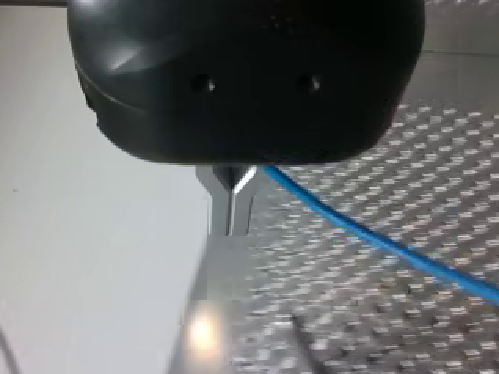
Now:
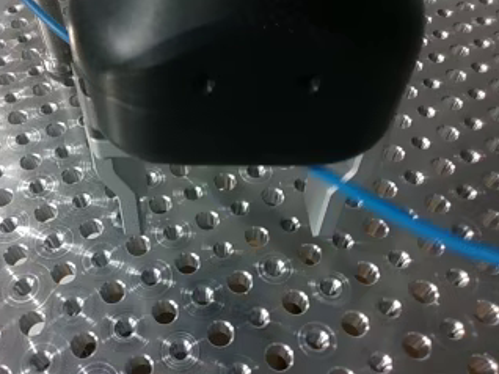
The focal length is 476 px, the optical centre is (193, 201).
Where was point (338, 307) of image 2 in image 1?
out of view
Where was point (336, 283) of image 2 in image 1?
out of view
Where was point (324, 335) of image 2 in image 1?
out of view
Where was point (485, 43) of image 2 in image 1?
out of view
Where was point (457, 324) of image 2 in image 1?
out of view
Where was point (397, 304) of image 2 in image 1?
out of view
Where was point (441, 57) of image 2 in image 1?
out of view
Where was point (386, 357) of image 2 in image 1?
out of view
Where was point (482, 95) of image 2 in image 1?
out of view
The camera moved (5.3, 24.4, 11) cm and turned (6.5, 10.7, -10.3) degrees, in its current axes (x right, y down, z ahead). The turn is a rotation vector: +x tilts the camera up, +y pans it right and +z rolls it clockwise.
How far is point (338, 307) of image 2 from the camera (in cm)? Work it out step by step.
Same point in image 1: out of view, so can't triangulate
Estimated depth ≈ 16.4 cm
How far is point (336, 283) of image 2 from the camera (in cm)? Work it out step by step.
Same point in image 1: out of view, so can't triangulate
Estimated depth ≈ 17.0 cm
